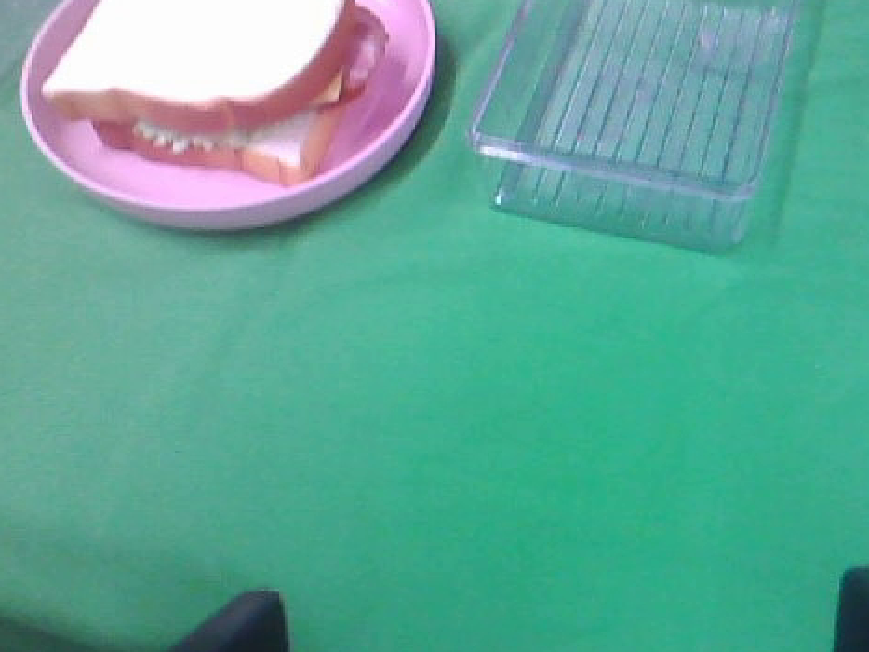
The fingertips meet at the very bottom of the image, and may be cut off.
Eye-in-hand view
Do we move right or left to line up with the bread slice near (x=177, y=60)? left
In the robot's wrist image, does the tool tip move up or down to aim at the bread slice near (x=177, y=60)? up
How far does the hand need to go straight ahead to be even with the bread slice near (x=177, y=60) (cm)? 36.4 cm
